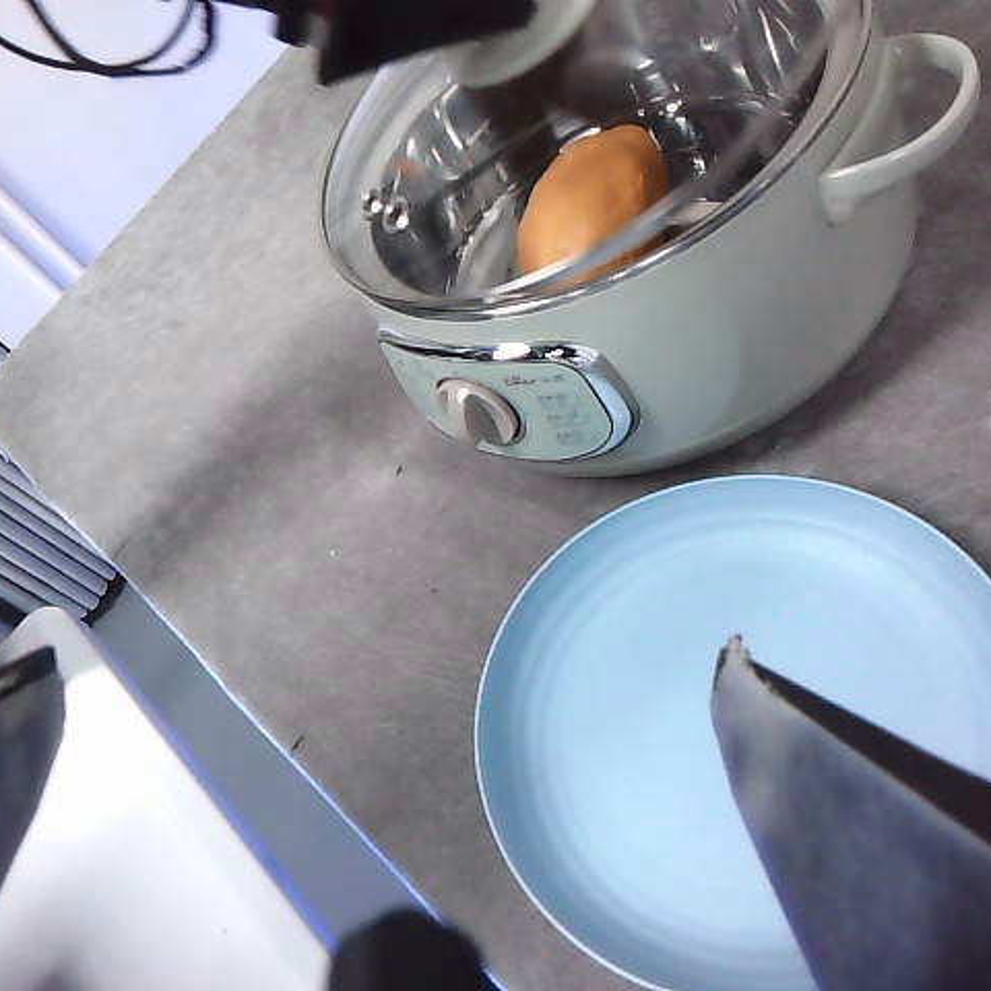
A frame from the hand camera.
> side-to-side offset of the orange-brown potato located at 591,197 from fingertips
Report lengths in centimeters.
8.7 centimeters to the right
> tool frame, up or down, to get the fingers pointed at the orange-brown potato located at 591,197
up
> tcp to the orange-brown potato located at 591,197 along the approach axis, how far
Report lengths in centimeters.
30.8 centimeters
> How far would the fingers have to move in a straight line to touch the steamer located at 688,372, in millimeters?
269 millimeters
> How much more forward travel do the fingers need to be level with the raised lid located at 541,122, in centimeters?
38.5 centimeters
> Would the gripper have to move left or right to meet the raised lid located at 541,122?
right
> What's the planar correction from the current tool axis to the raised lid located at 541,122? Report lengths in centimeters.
7.6 centimeters to the right, 7.6 centimeters up
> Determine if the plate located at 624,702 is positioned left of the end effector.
no
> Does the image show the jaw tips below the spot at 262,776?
no
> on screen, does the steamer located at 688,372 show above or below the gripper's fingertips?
above
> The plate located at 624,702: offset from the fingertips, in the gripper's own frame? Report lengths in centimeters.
9.6 centimeters to the right, 14.7 centimeters down, 21.1 centimeters forward
